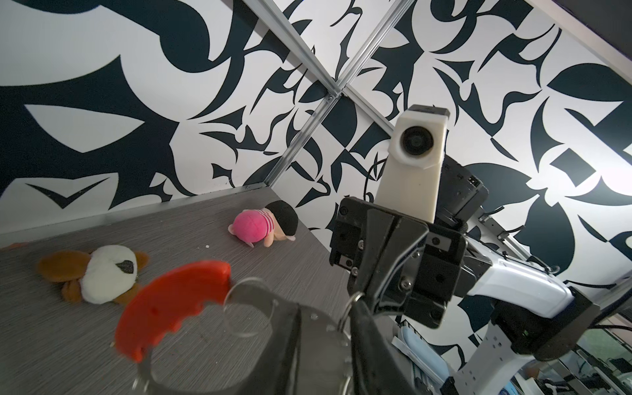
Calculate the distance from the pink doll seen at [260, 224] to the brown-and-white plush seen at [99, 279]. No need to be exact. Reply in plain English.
Taking depth into account, the pink doll seen at [260, 224] and the brown-and-white plush seen at [99, 279] are 11 inches apart.
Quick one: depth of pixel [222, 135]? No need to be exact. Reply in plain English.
Measured from the camera, pixel [222, 135] is 20 inches away.
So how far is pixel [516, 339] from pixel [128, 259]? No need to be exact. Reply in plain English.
The 3D distance between pixel [516, 339] and pixel [128, 259] comes to 25 inches.
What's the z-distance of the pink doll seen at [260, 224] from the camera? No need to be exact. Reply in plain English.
From the lens, the pink doll seen at [260, 224] is about 21 inches away.
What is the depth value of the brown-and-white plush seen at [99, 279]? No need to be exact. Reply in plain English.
The brown-and-white plush seen at [99, 279] sits 11 inches from the camera.
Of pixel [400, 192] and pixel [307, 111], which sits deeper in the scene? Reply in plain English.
Of pixel [400, 192] and pixel [307, 111], the more remote from the camera is pixel [307, 111].
